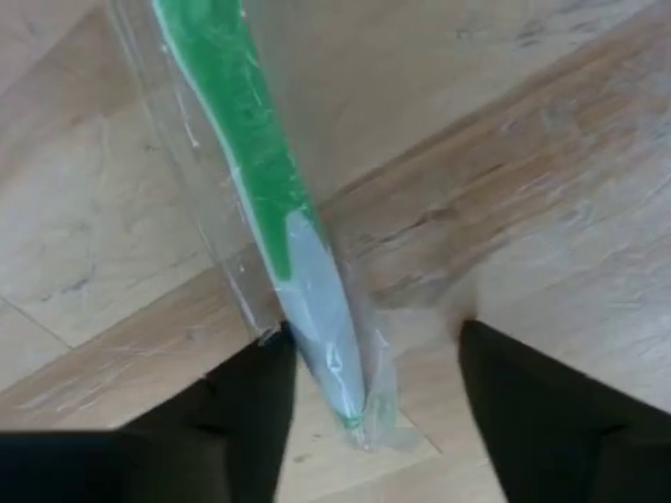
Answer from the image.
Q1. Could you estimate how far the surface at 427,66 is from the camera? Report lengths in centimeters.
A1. About 6.7 cm

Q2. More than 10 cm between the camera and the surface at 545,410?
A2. No

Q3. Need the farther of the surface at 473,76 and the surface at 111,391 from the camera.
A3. The surface at 111,391

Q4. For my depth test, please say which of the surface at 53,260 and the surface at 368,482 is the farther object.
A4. The surface at 368,482

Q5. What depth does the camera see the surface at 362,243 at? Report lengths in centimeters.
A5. About 8.1 cm

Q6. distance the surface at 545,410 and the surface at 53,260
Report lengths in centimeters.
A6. About 8.8 cm

